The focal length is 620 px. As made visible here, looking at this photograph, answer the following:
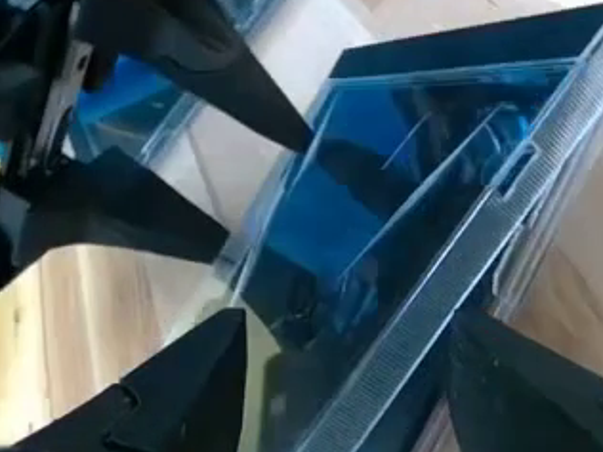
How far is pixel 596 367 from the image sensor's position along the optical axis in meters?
0.134

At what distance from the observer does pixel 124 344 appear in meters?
0.264

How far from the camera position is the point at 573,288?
144 mm

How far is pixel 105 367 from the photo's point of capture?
10.55 inches

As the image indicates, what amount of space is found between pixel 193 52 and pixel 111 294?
0.155 metres

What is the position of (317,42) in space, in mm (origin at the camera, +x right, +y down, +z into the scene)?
(6, -75, 253)

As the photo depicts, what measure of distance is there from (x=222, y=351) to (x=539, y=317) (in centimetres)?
9.1

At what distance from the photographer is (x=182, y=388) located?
0.074 meters

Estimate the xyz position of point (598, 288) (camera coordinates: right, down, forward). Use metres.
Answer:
(0.067, 0.014, 0.140)

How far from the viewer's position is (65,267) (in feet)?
1.100

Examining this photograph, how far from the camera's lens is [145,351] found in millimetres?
252

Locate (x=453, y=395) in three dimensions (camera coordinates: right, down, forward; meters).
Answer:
(0.024, 0.027, 0.098)

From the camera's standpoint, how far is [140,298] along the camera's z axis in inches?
10.58

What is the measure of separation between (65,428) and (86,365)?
23.3 centimetres

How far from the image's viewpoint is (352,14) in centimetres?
24.5

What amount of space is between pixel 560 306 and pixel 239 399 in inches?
3.36

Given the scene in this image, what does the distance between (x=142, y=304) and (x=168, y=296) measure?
0.019 m
